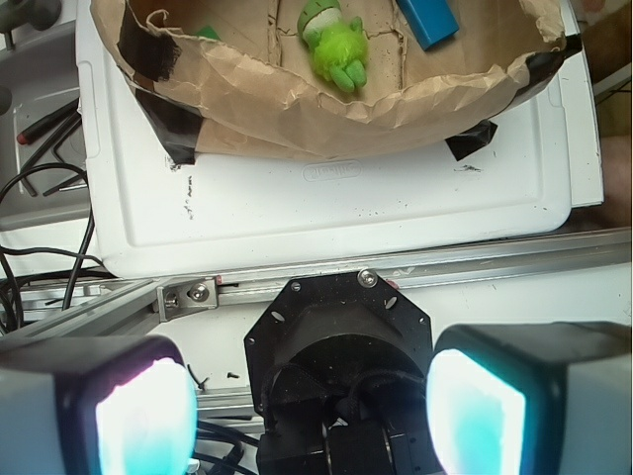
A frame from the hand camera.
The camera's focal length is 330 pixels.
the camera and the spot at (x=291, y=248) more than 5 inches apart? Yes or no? yes
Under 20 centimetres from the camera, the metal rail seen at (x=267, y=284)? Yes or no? no
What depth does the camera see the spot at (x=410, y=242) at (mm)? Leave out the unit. 279
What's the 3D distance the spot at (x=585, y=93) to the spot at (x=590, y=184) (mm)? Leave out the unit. 86
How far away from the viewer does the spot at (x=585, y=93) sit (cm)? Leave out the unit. 27.2
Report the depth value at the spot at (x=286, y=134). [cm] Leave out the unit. 17.6
